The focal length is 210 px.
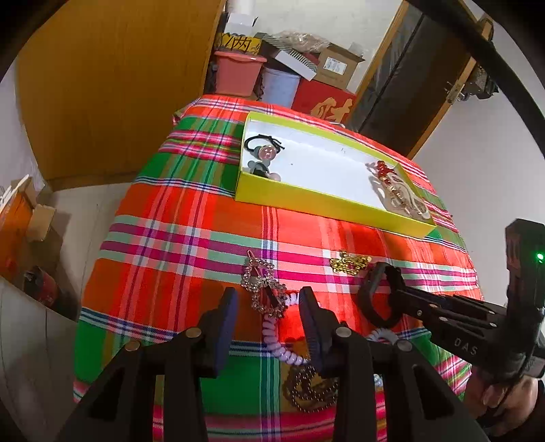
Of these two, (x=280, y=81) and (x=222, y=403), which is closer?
(x=222, y=403)

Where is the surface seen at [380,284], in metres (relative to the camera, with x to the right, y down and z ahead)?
(0.112, 0.048, 0.188)

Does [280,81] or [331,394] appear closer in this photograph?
[331,394]

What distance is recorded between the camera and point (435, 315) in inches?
4.47

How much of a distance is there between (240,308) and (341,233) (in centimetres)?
13.0

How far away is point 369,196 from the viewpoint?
0.269 metres

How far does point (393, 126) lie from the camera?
1613 millimetres

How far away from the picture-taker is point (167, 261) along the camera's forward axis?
14.2 cm

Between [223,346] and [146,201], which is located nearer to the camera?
[223,346]

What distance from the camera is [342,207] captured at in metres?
0.201

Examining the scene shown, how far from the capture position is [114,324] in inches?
4.10

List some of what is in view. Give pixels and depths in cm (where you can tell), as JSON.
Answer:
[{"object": "rhinestone hair clip", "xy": [262, 289], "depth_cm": 15.3}, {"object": "lilac spiral hair tie", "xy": [273, 337]}]

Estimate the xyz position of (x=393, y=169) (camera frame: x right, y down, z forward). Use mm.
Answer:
(230, -128, 329)

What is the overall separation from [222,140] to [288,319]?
227 mm

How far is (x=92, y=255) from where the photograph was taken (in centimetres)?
55.1

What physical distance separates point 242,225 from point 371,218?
14.3 centimetres

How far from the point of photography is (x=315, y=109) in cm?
102.2

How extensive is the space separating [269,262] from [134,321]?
0.114 m
